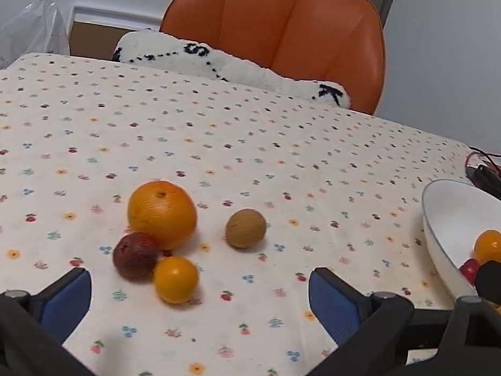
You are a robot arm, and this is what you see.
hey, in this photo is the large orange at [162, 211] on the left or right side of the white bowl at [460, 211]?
left
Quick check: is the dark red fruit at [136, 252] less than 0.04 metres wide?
yes
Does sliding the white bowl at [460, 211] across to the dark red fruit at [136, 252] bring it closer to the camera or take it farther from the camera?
closer
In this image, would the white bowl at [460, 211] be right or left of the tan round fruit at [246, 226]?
right
